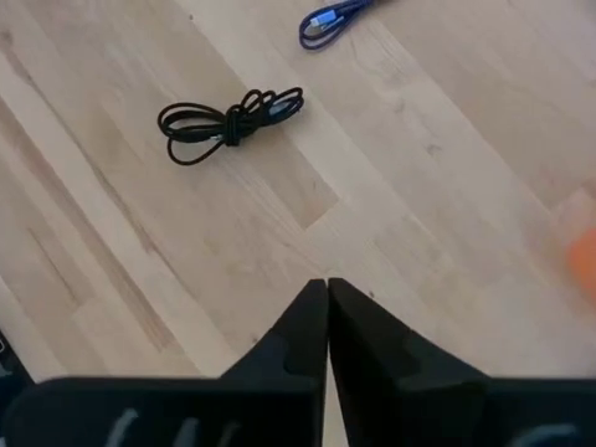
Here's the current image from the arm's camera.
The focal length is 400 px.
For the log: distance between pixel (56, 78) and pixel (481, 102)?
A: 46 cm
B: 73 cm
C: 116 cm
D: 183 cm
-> A
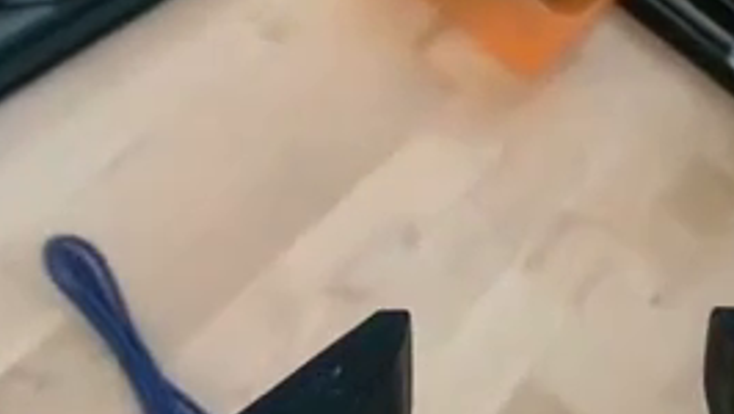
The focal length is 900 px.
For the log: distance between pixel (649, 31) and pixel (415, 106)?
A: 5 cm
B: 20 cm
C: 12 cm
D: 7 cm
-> B
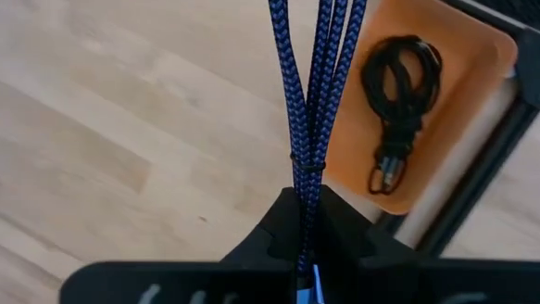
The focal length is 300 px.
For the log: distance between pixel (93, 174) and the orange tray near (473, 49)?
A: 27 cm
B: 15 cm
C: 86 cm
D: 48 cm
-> D
